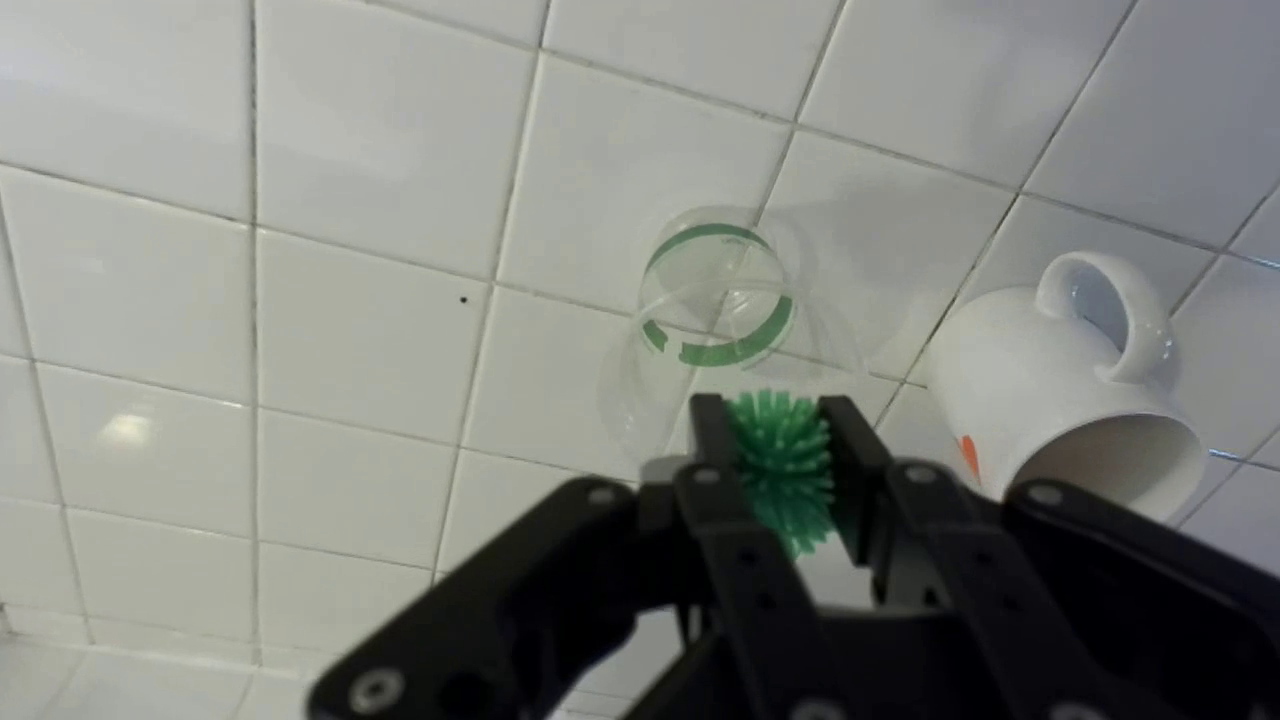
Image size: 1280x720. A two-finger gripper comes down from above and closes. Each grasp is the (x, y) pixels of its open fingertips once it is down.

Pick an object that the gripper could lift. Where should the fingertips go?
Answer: [[612, 297], [807, 260]]

